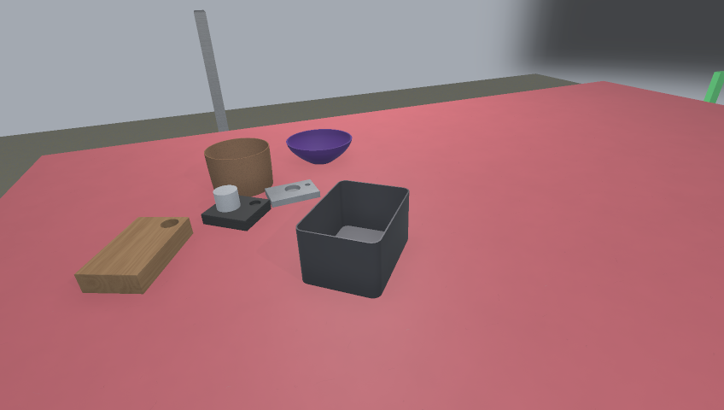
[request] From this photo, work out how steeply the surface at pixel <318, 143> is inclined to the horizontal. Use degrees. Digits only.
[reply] 43
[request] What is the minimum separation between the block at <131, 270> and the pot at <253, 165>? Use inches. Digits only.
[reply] 5
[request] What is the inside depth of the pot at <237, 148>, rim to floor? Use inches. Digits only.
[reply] 3
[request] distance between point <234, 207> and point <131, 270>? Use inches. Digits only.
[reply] 7
